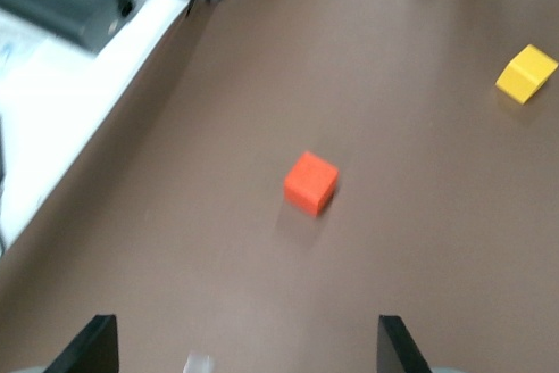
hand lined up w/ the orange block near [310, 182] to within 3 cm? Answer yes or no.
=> No.
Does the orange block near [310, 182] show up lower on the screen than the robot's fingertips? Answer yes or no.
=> No.
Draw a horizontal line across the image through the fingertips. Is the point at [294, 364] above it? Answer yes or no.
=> No.
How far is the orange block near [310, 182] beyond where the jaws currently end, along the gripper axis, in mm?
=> 370 mm.
